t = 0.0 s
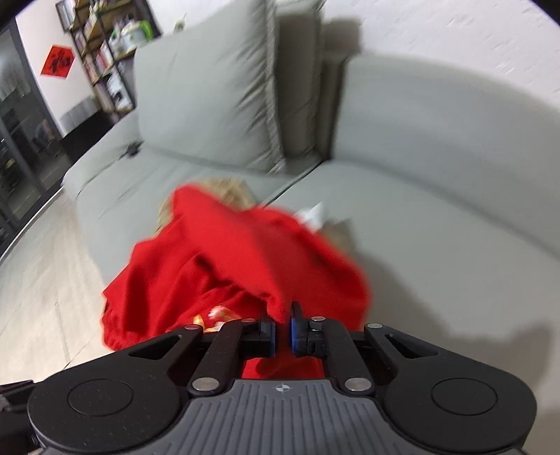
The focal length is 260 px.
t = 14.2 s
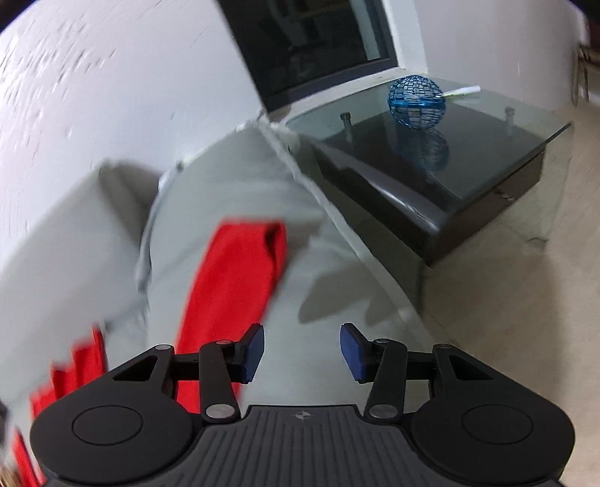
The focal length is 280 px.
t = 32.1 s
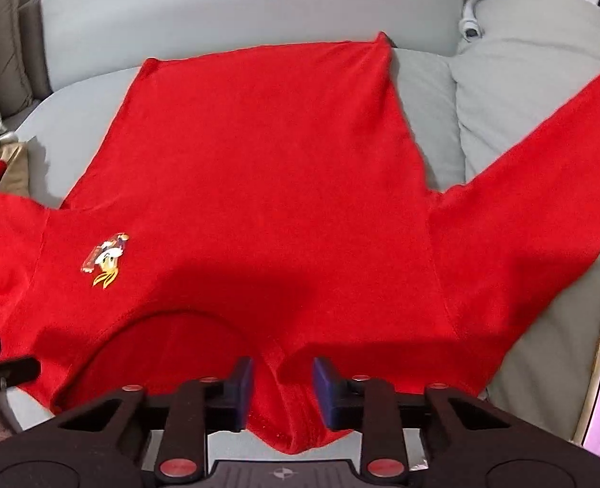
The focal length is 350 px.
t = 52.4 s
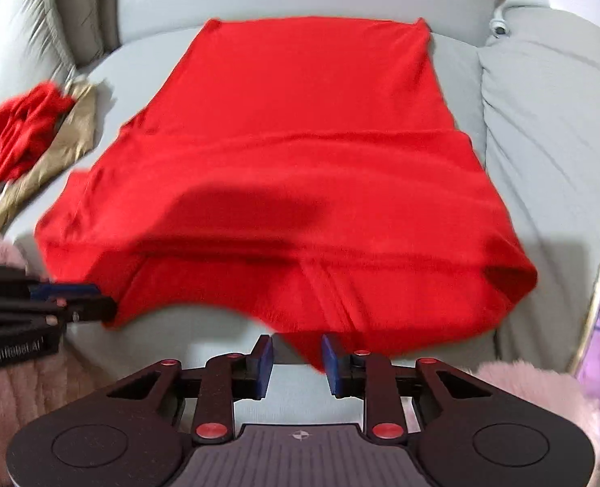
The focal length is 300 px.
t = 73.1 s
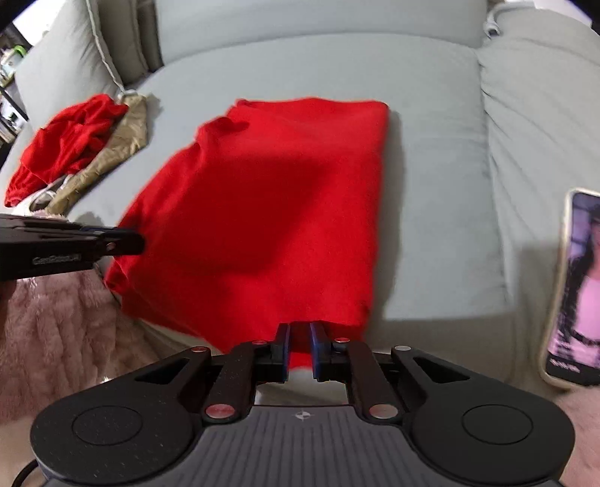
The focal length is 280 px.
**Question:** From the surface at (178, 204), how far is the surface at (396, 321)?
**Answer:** 18.9 centimeters.

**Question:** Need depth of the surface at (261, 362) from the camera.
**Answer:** 8.8 centimeters.

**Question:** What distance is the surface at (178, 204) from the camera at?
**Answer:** 20.7 centimeters.

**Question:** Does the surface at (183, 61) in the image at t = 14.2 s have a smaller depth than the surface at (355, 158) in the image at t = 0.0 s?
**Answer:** Yep.

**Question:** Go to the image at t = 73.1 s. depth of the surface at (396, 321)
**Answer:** 18.1 centimeters.

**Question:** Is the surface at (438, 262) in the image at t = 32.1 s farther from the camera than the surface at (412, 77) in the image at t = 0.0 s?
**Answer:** Nope.

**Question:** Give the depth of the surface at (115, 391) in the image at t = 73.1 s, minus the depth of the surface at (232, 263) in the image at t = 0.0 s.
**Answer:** -12.1 centimeters.

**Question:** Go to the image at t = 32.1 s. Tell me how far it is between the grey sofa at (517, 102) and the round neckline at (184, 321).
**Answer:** 39.3 centimeters.

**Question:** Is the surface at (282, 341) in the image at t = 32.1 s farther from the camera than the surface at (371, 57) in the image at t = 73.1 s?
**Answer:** Nope.

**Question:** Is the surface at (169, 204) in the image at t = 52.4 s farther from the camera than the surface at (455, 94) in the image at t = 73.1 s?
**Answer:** Nope.

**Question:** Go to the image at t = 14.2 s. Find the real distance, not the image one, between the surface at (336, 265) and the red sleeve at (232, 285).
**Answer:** 9.3 centimeters.

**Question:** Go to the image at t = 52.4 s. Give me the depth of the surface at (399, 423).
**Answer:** 5.4 centimeters.

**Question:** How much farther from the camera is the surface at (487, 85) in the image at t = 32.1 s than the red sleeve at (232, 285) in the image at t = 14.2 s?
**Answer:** 12.1 centimeters.

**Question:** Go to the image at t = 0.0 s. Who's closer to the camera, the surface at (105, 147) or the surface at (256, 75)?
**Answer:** The surface at (256, 75).

